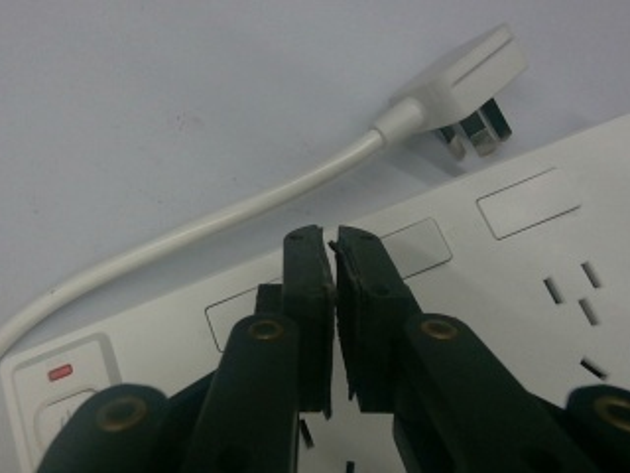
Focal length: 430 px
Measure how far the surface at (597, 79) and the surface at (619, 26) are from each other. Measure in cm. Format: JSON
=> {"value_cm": 2.7}
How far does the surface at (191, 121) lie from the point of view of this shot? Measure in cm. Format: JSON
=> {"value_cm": 16.6}
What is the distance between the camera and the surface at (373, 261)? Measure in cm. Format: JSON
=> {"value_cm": 8.2}
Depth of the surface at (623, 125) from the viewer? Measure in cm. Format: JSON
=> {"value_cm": 14.0}
